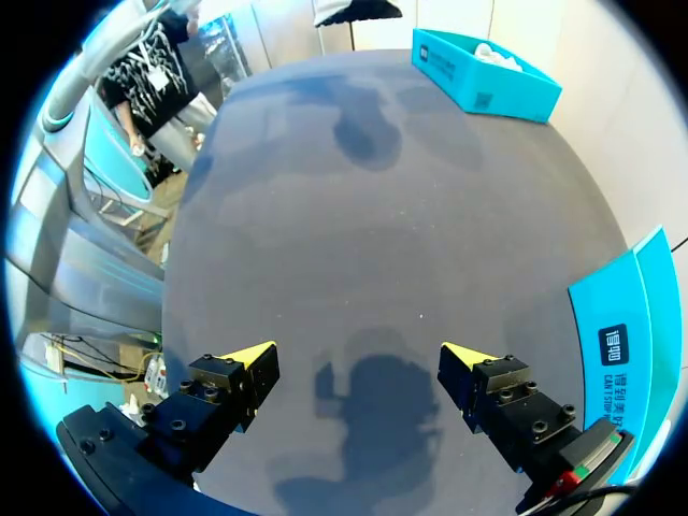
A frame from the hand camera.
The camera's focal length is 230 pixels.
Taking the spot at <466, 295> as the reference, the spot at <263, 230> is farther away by 5.4 centimetres.
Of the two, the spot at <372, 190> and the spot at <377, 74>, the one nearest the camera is the spot at <372, 190>.
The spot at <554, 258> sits 25.1 centimetres from the camera.
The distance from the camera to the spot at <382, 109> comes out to 39.2 centimetres.
